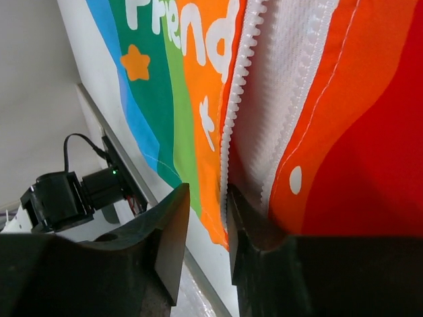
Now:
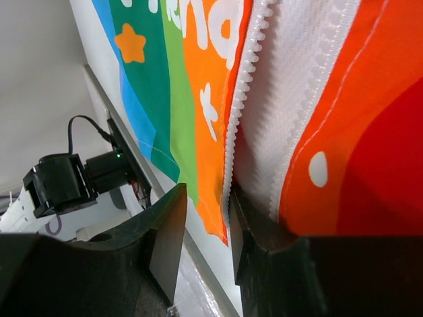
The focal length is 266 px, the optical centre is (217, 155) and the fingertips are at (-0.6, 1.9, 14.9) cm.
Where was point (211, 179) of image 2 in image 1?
[211, 189]
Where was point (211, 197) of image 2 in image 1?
[213, 207]
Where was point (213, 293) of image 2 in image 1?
[211, 303]
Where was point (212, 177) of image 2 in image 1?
[212, 187]
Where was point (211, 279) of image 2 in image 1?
[208, 289]
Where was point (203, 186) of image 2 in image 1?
[204, 196]
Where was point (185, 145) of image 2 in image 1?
[186, 156]
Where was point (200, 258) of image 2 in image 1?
[197, 269]
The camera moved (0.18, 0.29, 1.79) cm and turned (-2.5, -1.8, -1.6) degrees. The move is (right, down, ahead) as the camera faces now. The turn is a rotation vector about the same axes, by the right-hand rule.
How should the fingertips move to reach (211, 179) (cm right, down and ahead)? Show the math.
Match in image 1: (211, 189)
Lens distortion: small
With the camera's turn undone = (211, 189) rotated by (2.5, 1.8, 1.6) degrees = (219, 177)
Disparity in x = 219 − 211 = 8 px, too small to triangulate
Depth by eye ≈ 14.7 cm
Right of the camera = (x − centre x) × depth ÷ focal length = (211 − 217) × 14.7 ÷ 266 = -0.3 cm
Down from the camera = (y − centre y) × depth ÷ focal length = (179 − 155) × 14.7 ÷ 266 = 1.3 cm
From the fingertips = (right, down, depth) − fingertips = (-0.3, 1.3, 14.7) − (-0.6, 1.9, 14.9) = (0.3, -0.6, -0.2) cm
Would the fingertips close on that exact spot? yes
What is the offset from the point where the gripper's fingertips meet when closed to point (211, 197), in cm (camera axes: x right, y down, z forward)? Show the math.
Match in image 1: (213, 207)
Lens distortion: small
With the camera's turn undone = (213, 207) rotated by (2.5, 1.8, 1.6) degrees = (220, 195)
Disparity in x = 220 − 211 = 9 px, too small to triangulate
Depth by eye ≈ 15.5 cm
Right of the camera = (x − centre x) × depth ÷ focal length = (211 − 217) × 15.5 ÷ 266 = -0.3 cm
Down from the camera = (y − centre y) × depth ÷ focal length = (197 − 155) × 15.5 ÷ 266 = 2.4 cm
From the fingertips = (right, down, depth) − fingertips = (-0.3, 2.4, 15.5) − (-0.6, 1.9, 14.9) = (0.3, 0.5, 0.6) cm
Would the fingertips close on that exact spot? yes
